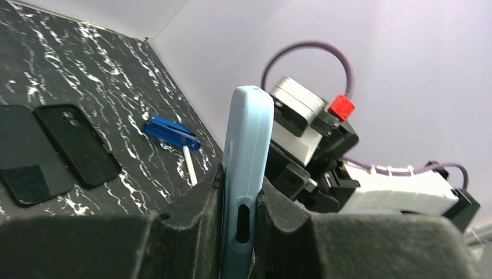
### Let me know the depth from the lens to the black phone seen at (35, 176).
32.4 cm

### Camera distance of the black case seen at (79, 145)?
40.6 cm

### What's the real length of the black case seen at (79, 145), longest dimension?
15.3 cm

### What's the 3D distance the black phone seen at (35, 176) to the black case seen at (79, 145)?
9.2 cm

